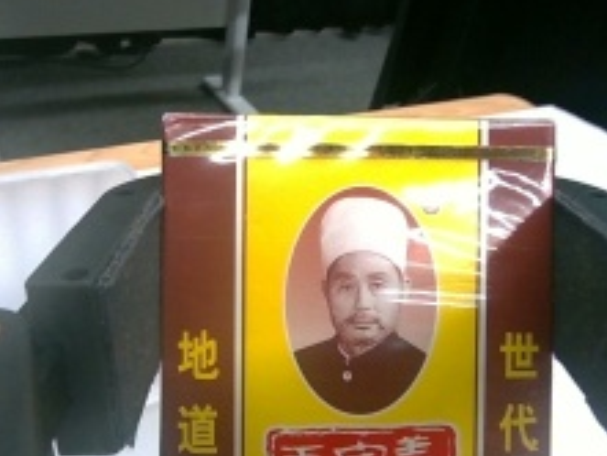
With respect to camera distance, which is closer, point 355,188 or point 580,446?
point 355,188

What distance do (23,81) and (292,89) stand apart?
34.87 inches

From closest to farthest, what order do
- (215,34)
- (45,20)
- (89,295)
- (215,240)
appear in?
(89,295), (215,240), (45,20), (215,34)

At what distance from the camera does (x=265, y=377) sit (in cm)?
9.1

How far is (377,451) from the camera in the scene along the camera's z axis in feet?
0.300

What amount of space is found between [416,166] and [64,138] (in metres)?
1.713

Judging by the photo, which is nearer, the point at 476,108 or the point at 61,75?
the point at 476,108

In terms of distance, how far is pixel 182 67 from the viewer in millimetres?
2177

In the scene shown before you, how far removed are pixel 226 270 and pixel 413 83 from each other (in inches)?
62.04

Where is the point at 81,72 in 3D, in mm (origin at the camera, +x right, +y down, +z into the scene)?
(-740, -517, 1991)

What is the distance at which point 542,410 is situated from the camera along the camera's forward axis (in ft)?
0.300

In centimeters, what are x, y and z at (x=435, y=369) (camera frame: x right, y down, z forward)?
(2.0, 2.2, 9.2)

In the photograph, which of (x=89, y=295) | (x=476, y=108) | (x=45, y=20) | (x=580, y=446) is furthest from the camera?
(x=45, y=20)

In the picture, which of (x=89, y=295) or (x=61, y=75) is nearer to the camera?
(x=89, y=295)

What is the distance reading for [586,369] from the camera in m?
0.086

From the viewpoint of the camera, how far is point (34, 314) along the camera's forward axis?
72mm

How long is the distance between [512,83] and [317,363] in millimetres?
1460

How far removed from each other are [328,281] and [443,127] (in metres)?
0.030

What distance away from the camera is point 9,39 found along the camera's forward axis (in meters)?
1.964

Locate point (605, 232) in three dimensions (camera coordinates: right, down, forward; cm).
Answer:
(4.2, 0.1, 8.2)

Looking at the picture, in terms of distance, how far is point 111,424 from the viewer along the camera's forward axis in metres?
0.077

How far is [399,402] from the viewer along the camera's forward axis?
0.092m

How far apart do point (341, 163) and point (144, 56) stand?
7.434ft
